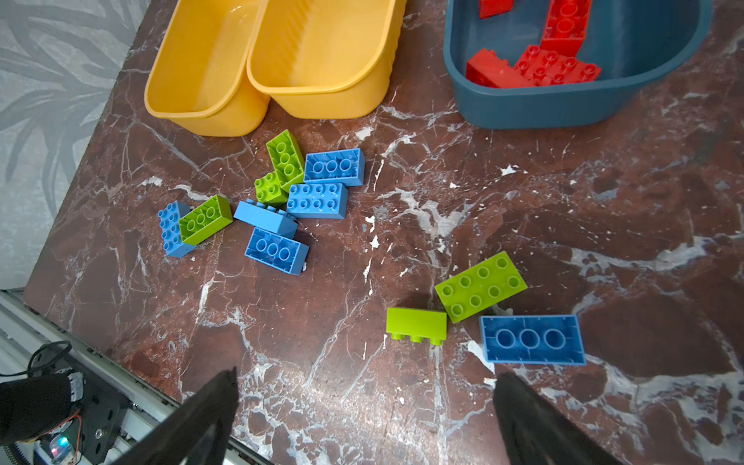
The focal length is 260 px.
<question>Should the camera pan left to bring the green brick @ column 210, row 217 to the centre of the shot?</question>
<answer>yes</answer>
<question>If the image were flipped top-to-bottom, would the green brick @ column 210, row 217 lie to the left or right of the lime green lego @ column 492, row 281?</question>
<answer>left</answer>
<question>Suppose the lime green lego @ column 492, row 281 gets flicked horizontally so it leaves the picture as soon as possible. Does it go right or left?</question>
<answer>right</answer>
<question>Is `depth(the lime green lego @ column 492, row 281) - depth(the green brick @ column 210, row 217)` negative or positive?</question>
<answer>negative</answer>
<question>Sweeping a ruler's edge bottom-to-top across the picture, which object does it meet first, the green brick @ column 210, row 217 or the blue lego @ column 520, row 340?</question>
<answer>the blue lego</answer>
